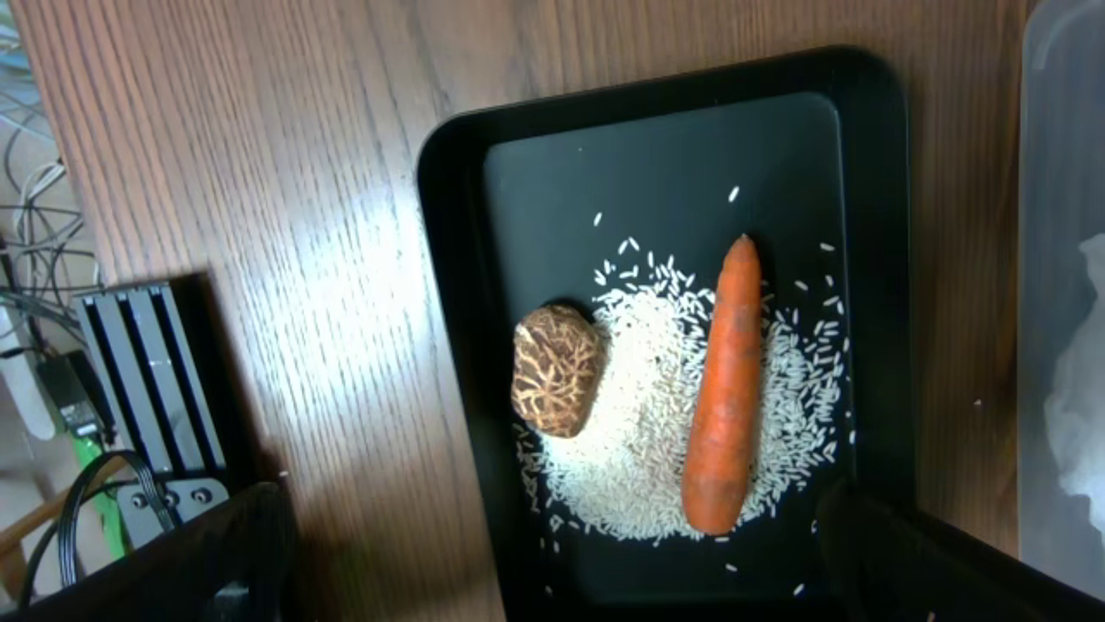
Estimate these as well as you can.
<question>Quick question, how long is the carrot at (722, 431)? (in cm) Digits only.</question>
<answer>13.2</answer>
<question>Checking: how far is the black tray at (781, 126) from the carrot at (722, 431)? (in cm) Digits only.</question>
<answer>13.4</answer>
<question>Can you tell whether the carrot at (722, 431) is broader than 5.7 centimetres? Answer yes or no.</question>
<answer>No.</answer>
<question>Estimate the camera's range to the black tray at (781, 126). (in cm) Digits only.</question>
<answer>23.7</answer>
